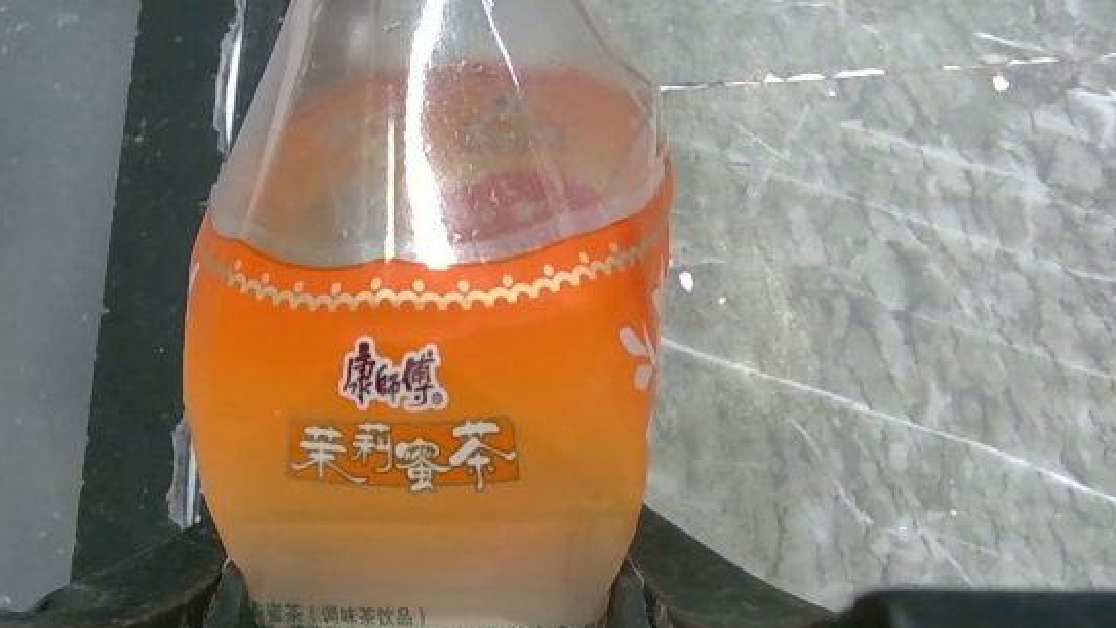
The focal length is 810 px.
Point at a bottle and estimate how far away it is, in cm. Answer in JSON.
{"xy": [433, 247], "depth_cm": 8.0}
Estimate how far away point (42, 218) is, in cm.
37.4
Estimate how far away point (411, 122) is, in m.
0.09
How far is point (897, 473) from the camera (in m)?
0.28
